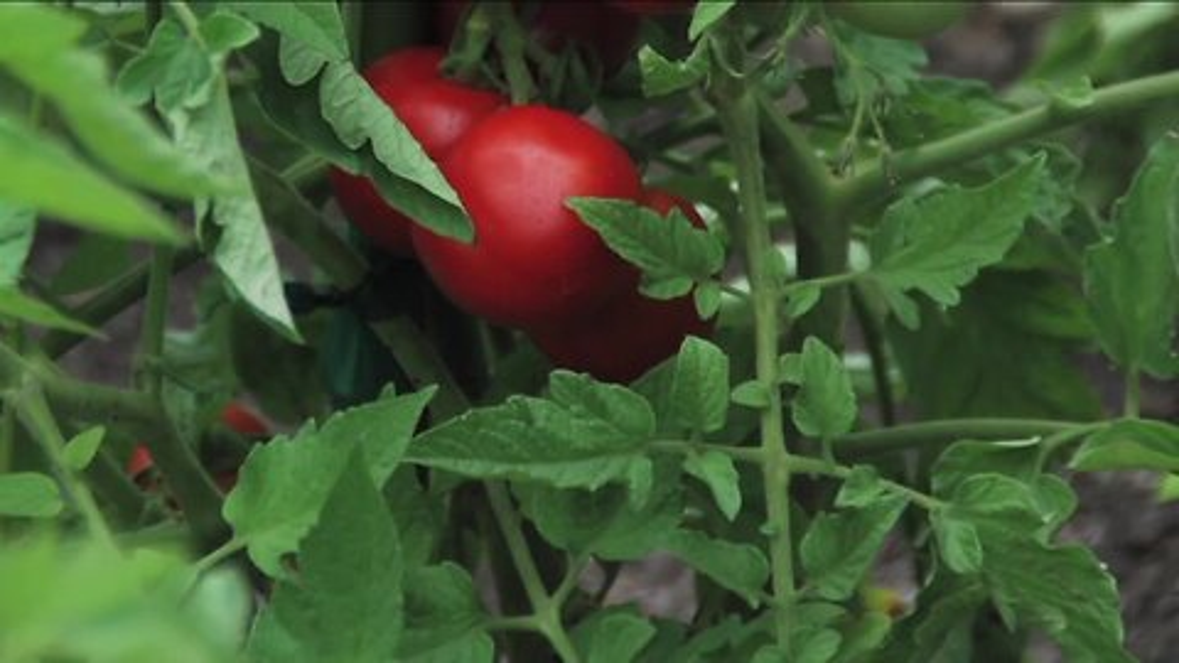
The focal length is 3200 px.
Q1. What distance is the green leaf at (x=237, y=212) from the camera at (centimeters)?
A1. 83.6

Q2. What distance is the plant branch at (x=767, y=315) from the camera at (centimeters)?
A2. 97.0

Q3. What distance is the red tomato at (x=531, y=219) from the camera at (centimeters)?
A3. 101.7

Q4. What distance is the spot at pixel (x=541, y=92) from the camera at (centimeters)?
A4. 109.7

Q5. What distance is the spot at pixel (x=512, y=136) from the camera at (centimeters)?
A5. 101.8

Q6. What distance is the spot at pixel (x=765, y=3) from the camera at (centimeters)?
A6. 108.1

